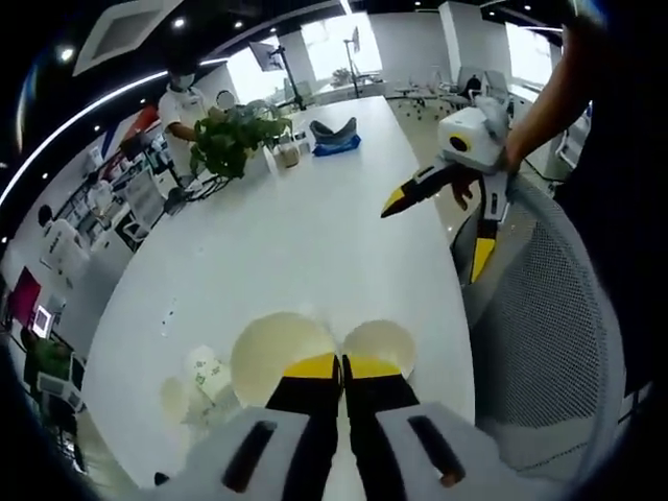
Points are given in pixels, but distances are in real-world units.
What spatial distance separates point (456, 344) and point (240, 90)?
6.161 meters

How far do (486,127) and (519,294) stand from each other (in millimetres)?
219

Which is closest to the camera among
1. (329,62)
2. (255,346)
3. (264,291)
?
(255,346)

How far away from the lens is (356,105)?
1.311 m

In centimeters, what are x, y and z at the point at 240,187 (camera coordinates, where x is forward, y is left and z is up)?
(75.9, 37.1, 23.8)

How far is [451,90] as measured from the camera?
260.6cm

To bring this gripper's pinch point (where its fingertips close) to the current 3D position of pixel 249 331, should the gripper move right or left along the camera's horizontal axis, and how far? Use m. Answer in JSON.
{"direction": "left", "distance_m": 0.050}

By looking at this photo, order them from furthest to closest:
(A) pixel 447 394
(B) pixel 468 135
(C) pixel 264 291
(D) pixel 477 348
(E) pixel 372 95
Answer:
(E) pixel 372 95
(C) pixel 264 291
(D) pixel 477 348
(A) pixel 447 394
(B) pixel 468 135

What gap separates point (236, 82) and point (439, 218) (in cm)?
603.1

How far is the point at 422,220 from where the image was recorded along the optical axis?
41.8 centimetres

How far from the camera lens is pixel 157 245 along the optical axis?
26.35 inches

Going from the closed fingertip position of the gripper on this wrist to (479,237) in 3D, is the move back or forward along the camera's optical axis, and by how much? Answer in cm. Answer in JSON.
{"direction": "forward", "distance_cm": 7.3}

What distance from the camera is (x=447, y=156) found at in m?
0.241

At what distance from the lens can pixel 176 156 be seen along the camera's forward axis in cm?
111.2

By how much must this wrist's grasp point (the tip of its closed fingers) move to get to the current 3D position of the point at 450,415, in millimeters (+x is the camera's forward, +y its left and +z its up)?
(-77, -37, 0)

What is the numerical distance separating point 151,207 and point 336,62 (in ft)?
15.934

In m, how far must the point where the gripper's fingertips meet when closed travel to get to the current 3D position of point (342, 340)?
0.190

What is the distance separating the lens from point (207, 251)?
531 millimetres

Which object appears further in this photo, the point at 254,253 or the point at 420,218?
the point at 254,253

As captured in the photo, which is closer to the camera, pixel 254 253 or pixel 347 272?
pixel 347 272

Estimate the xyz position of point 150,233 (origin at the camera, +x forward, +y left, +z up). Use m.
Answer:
(0.787, 0.914, 0.082)

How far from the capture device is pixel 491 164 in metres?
0.184

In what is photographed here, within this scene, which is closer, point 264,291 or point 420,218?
point 264,291

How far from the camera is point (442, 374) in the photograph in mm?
229

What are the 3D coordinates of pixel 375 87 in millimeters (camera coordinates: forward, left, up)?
(2519, -528, 2340)

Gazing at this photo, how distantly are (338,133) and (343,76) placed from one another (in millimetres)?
3663

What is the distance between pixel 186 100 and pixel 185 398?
1708mm
